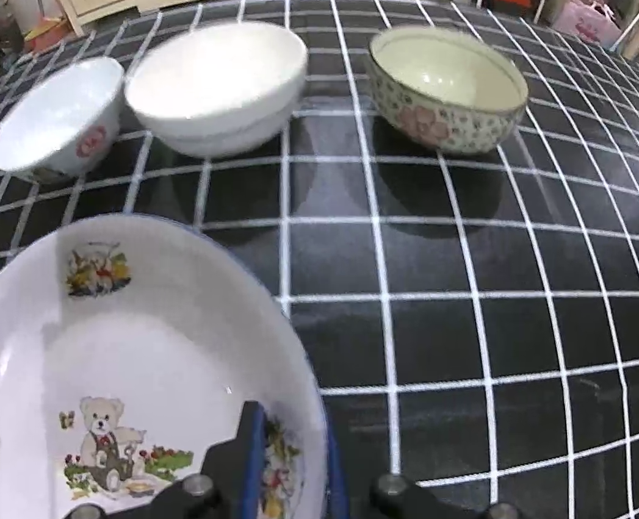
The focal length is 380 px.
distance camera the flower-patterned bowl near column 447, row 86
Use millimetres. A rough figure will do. 248 mm.
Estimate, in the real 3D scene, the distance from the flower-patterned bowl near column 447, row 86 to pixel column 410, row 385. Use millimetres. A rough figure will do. 213 mm.
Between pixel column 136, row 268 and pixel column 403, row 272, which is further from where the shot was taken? Pixel column 403, row 272.
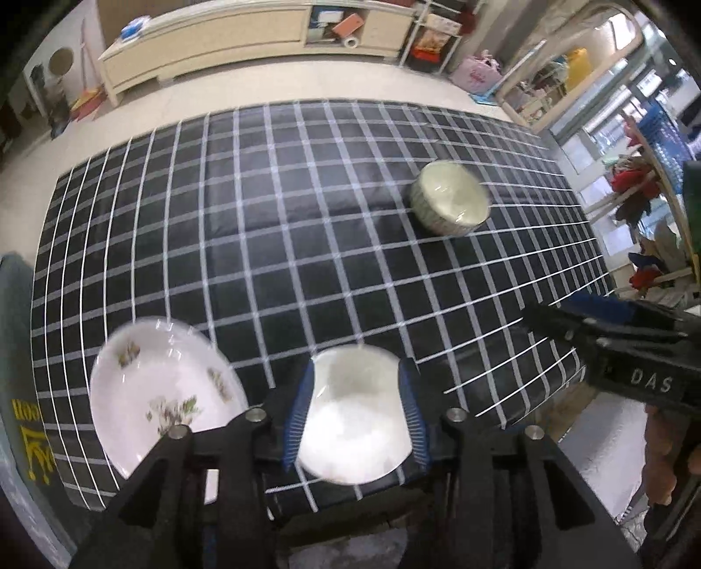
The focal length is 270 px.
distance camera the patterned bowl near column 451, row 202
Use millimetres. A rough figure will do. 300 mm.
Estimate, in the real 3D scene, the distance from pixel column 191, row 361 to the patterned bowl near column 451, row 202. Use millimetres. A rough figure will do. 338 mm.
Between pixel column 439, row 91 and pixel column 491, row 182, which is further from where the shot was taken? Pixel column 439, row 91.
